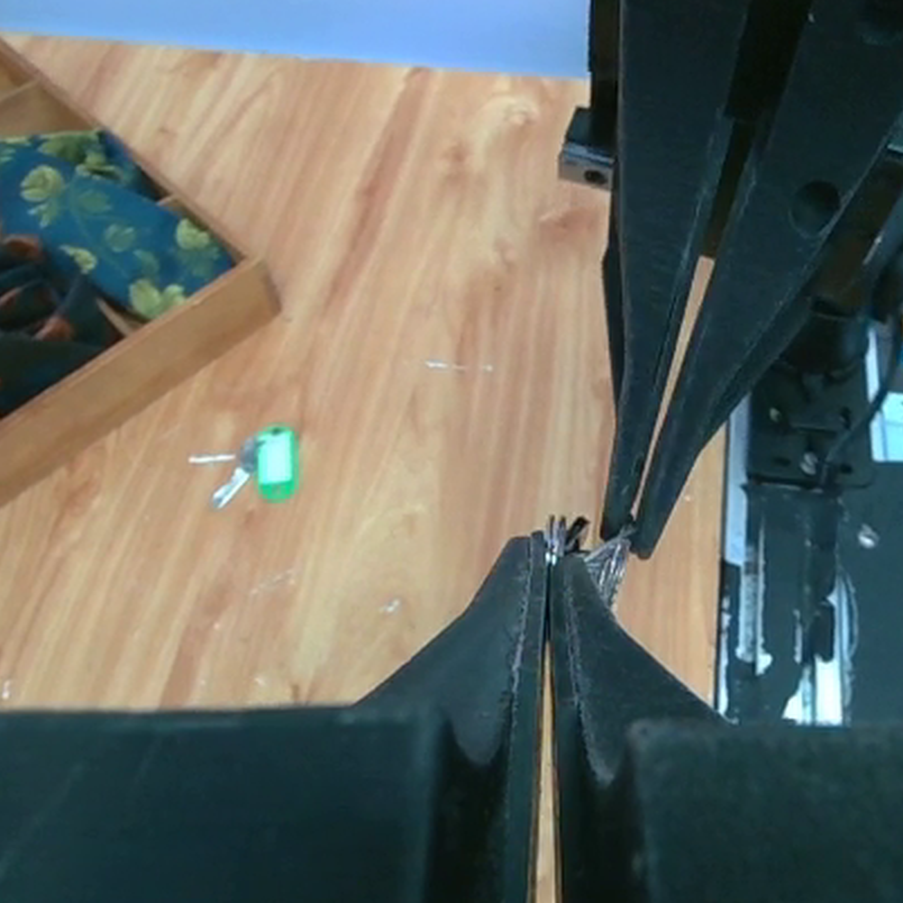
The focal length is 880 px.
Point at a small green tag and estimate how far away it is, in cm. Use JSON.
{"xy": [275, 443], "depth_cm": 50.5}
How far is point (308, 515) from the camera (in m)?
0.488
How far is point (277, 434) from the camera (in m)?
0.511
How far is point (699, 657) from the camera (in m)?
0.446
